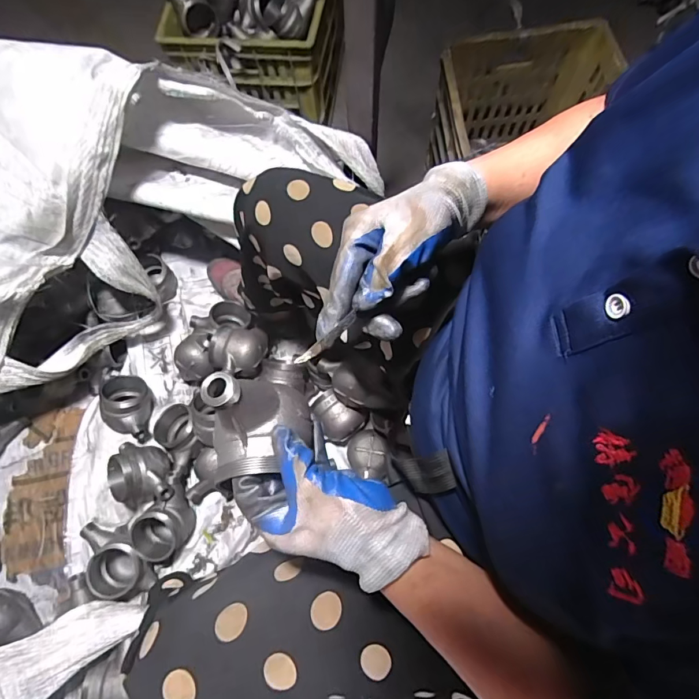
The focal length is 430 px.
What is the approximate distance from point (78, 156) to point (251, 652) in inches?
26.02

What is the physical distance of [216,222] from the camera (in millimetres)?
733

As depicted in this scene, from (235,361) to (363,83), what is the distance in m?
0.489

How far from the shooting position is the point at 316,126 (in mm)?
754

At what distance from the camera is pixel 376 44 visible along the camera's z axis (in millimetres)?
599

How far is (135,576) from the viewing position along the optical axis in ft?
2.349

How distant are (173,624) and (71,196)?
1.974 ft

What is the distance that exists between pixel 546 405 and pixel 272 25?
1.026 metres

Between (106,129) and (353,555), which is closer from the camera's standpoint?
(353,555)

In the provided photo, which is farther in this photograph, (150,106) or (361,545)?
(150,106)

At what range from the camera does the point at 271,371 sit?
29.38 inches

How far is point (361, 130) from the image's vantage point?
76.5 cm

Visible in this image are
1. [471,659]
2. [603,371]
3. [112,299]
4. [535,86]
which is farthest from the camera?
[535,86]

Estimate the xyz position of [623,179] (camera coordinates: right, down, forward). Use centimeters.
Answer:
(14.6, -9.1, 22.9)

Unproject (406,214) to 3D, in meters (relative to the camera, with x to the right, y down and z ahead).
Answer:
(0.043, -0.100, 0.319)

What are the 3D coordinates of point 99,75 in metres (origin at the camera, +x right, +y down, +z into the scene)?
(-0.355, -0.388, 0.608)

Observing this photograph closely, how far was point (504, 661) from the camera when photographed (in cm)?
26.5

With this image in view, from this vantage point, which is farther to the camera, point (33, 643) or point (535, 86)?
point (535, 86)

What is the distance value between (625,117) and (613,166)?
0.026 m

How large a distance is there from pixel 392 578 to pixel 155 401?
0.701 meters

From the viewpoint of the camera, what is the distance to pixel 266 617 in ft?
1.122

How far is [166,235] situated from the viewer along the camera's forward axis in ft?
2.996

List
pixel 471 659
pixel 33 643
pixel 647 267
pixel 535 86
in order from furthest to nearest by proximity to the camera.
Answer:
pixel 535 86 → pixel 33 643 → pixel 471 659 → pixel 647 267
